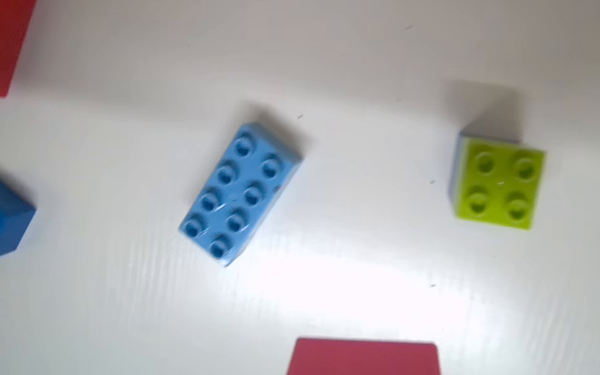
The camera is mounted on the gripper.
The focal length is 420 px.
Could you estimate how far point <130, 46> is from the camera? 23.5 centimeters.
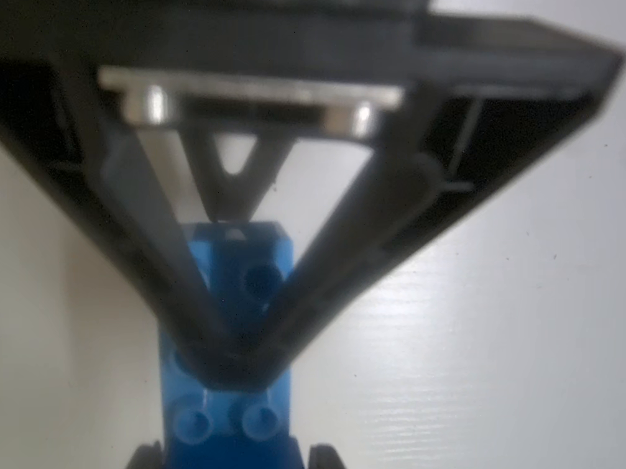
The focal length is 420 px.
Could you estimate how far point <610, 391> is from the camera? 22.6 centimeters.
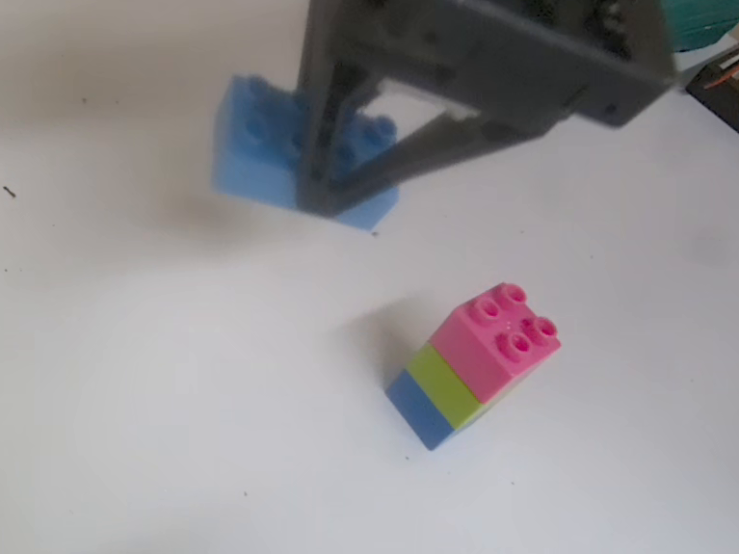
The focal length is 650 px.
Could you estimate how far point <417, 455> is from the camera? 28.3 centimeters.
